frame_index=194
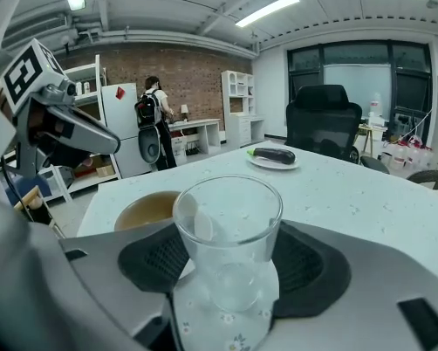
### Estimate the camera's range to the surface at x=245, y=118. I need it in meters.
around 2.96 metres

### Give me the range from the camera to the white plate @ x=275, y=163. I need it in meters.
around 0.39 metres

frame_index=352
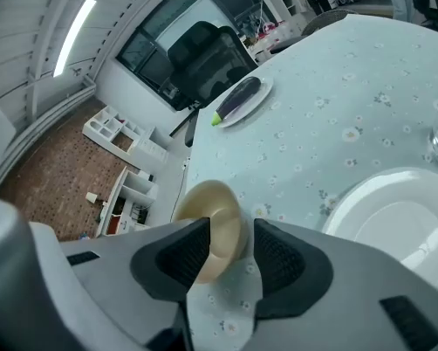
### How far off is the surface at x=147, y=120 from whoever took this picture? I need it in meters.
around 3.15 metres

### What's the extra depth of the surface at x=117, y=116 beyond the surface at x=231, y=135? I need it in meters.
around 2.46 metres

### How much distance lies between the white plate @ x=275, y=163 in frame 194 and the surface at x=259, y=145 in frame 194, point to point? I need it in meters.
around 0.22 metres

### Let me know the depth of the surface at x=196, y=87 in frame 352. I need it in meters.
around 0.71 metres

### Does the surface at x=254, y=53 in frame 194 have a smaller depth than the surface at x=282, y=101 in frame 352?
no

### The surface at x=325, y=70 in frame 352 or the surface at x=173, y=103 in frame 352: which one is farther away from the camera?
the surface at x=173, y=103 in frame 352

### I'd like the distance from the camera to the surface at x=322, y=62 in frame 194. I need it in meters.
around 1.89 metres

